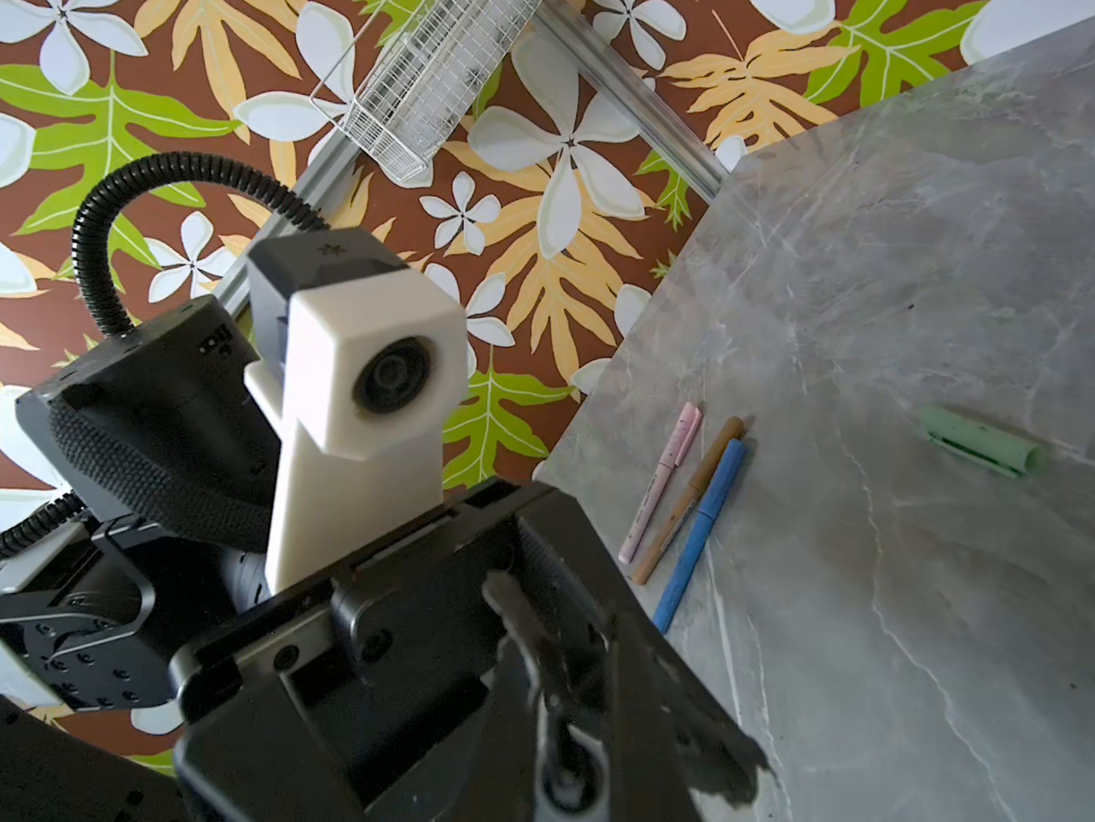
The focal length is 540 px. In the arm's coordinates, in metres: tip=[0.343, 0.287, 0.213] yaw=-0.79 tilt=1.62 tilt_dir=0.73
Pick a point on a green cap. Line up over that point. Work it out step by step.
Green cap: at (981, 441)
Going straight down, the gripper lands at: (746, 783)
Gap right in the picture ~ 0.093 m
Gap up in the picture ~ 0.150 m
Picture right, in the arm's axes = (cos(yaw), sin(yaw)) = (cos(-0.79), sin(-0.79)) = (0.704, -0.710)
Picture up, in the arm's axes = (-sin(yaw), cos(yaw)) = (0.710, 0.704)
Move = gap right * picture right + gap up * picture up = 0.093 * (0.704, -0.710) + 0.150 * (0.710, 0.704) = (0.172, 0.040) m
New position = tip + move = (0.343, 0.287) + (0.172, 0.040) = (0.515, 0.327) m
Distance to move = sqrt(0.172**2 + 0.040**2) = 0.177 m
Lined up before moving (within 0.02 m)? 0.177 >= 0.02, so no
